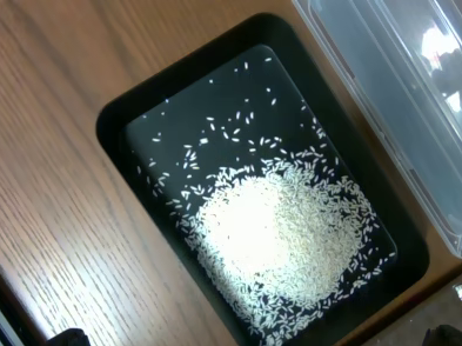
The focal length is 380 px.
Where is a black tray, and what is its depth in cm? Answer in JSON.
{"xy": [265, 34], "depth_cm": 34.8}
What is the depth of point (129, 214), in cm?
33.8
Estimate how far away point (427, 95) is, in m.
0.282
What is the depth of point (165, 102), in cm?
34.0
